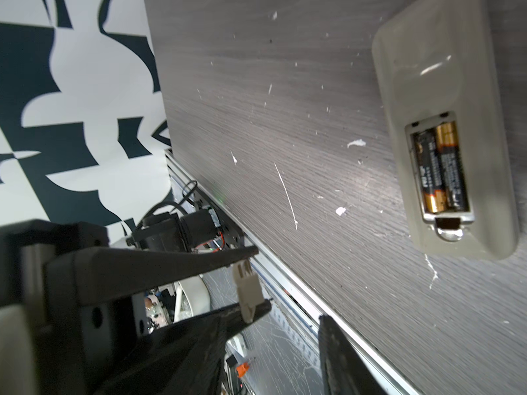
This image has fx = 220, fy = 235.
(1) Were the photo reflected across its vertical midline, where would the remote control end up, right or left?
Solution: Left
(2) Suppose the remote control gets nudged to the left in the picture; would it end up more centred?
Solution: Yes
